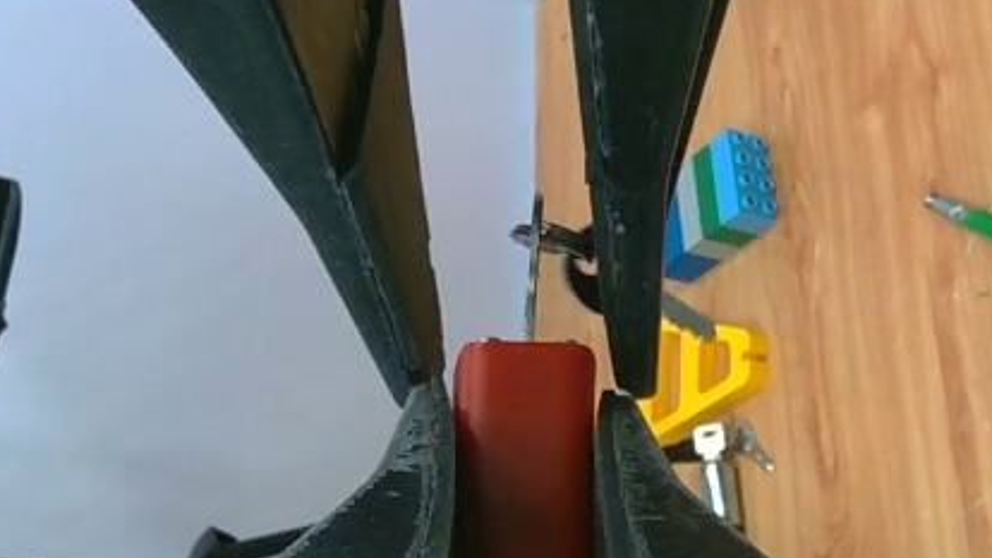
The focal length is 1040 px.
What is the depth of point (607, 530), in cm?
10.0
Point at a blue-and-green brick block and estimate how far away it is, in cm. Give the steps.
Position in the image: (720, 207)
Edge pixels: (722, 132), (722, 259)
Apparent size = 259 - 132 = 127 px
Physical size ~ 8.3 cm
Depth = focal length * physical size / apparent size = 1040 * 8.3 / 127 = 68.0 cm
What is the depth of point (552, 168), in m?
0.958
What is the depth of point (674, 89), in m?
0.121
